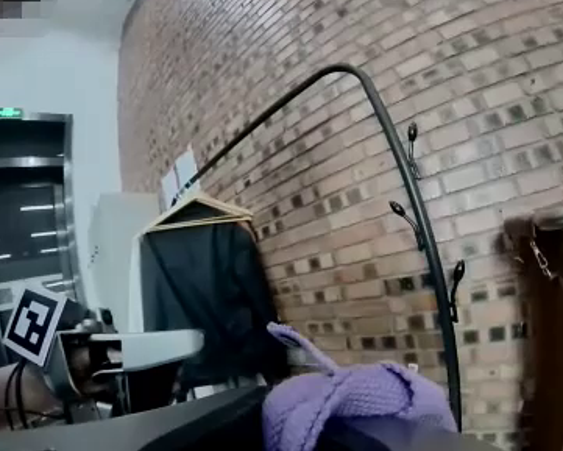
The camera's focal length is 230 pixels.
**Question:** What distance is there between the point at (191, 252) and the coat rack at (435, 272)? Round it.
**Answer:** 81 centimetres

**Question:** What distance is there between the point at (256, 52) and the point at (131, 276)? Round it.
**Answer:** 118 centimetres

**Question:** What distance is there between the point at (267, 236) and the point at (191, 292)? Round it.
**Answer:** 39 centimetres

**Question:** What distance is there between the point at (153, 69) and the point at (462, 166)? Round it.
**Answer:** 242 centimetres

